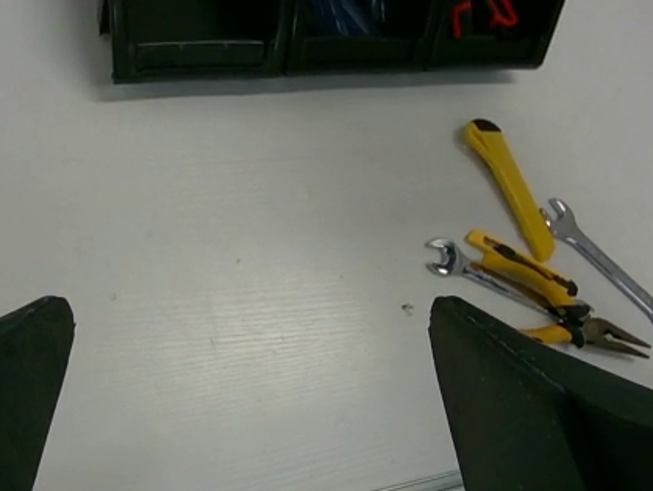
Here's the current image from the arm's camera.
Say how far the loose pliers seen at (542, 299) is from the long wrench seen at (620, 272). 9.2 centimetres.
Say how far the point at (514, 294) is from the small wrench seen at (444, 258). 6.4 centimetres.
Say how far the point at (342, 82) is from the point at (264, 338). 21.3 centimetres.
Say how far the point at (591, 107) is from the point at (427, 313). 27.9 centimetres.
Say how far the point at (181, 408) is from the point at (361, 133). 24.3 centimetres.
So how far away from us is the small wrench seen at (444, 258) in this picture? 46.9 centimetres.
How far does the loose pliers seen at (542, 299) lie from the point of view of this shot? 49.0 centimetres.
From this vantage point, how far off is the long wrench seen at (620, 272)? 53.3 centimetres.
